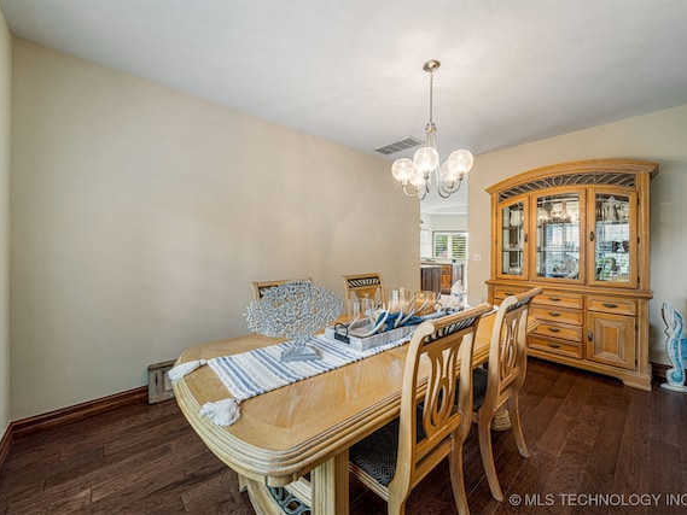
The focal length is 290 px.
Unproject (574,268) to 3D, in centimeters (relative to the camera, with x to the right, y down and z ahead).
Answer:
(243, 11, 310)

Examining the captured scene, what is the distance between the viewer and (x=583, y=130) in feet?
10.9

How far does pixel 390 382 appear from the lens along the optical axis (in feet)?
3.90

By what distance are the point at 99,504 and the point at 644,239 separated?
4.37m

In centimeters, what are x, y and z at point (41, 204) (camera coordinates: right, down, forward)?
(-207, -37, 202)

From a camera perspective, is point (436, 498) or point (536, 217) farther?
point (536, 217)

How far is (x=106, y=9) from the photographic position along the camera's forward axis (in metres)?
1.72

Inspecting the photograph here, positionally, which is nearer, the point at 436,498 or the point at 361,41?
the point at 436,498

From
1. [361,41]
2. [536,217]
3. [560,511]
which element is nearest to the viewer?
[560,511]

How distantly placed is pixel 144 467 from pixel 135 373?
895 millimetres

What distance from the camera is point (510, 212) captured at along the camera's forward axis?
3566mm

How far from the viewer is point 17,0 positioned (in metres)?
1.68

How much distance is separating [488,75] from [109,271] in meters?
3.31

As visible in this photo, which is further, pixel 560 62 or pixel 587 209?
pixel 587 209

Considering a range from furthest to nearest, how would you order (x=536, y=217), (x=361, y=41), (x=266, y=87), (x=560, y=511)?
1. (x=536, y=217)
2. (x=266, y=87)
3. (x=361, y=41)
4. (x=560, y=511)

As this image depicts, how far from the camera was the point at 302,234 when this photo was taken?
349cm

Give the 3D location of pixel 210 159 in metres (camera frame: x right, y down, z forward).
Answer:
(-1.25, -0.92, 2.76)

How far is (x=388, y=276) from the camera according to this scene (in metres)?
4.53

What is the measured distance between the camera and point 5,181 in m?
1.83

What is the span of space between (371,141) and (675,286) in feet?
11.5

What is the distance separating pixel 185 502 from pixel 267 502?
0.51m

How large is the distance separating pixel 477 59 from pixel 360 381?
2301 millimetres

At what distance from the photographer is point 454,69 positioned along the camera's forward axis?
7.29 feet
